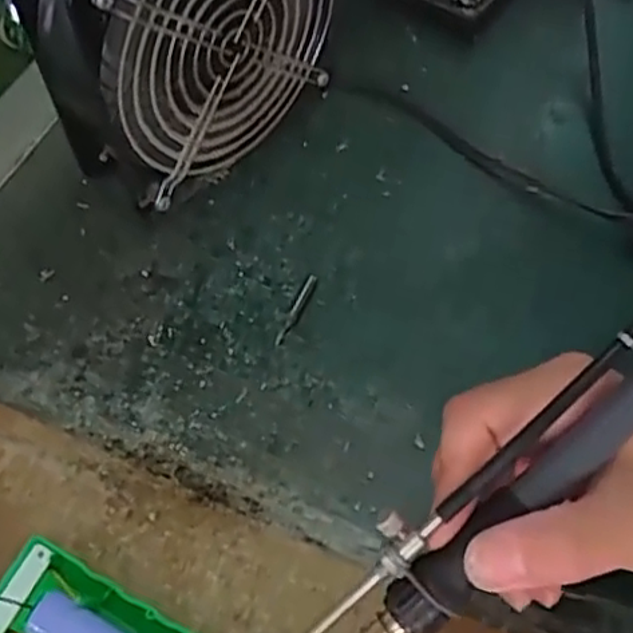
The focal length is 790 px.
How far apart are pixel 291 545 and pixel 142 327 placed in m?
0.124

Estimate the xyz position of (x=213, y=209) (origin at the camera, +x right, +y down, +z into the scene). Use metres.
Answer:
(-0.053, -0.055, 0.399)

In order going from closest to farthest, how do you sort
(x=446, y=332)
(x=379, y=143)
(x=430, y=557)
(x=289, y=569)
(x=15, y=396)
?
(x=430, y=557) < (x=289, y=569) < (x=15, y=396) < (x=446, y=332) < (x=379, y=143)

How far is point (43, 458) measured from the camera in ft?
1.081

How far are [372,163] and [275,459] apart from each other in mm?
170

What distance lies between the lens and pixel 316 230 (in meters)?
0.398

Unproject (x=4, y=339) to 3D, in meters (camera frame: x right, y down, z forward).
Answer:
(-0.144, 0.011, 0.363)

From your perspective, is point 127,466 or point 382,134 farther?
point 382,134

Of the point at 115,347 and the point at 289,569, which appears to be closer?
the point at 289,569

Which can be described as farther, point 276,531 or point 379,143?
point 379,143

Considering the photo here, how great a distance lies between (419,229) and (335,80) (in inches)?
3.77

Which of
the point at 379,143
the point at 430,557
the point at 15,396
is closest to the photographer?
the point at 430,557

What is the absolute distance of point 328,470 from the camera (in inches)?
13.38

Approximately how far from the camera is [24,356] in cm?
35.9

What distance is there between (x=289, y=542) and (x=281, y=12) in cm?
23.1

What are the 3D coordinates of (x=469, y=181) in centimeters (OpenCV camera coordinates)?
(8.1, -7.1, 41.6)

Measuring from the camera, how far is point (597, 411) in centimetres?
23.9

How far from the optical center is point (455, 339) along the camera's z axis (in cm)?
38.1

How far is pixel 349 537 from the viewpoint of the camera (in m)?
0.324

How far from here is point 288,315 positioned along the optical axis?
374 mm

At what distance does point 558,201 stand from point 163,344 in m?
0.210

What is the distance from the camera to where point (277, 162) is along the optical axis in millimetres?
410

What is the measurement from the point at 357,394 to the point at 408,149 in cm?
14.2
